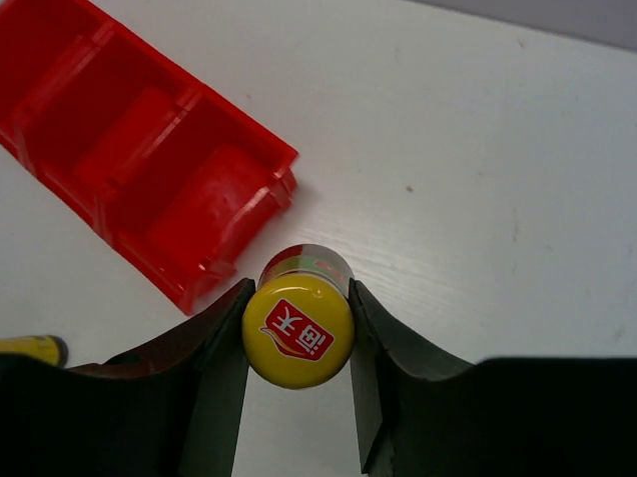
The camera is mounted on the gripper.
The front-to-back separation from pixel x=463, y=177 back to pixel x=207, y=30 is 6.8 cm.
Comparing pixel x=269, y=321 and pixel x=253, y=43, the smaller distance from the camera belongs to pixel x=269, y=321.
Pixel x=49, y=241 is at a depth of 43.3 cm.
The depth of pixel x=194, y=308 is 39.7 cm.
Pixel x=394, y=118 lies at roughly 42.3 cm from the camera.
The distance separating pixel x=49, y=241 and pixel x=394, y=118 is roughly 40.3 cm.
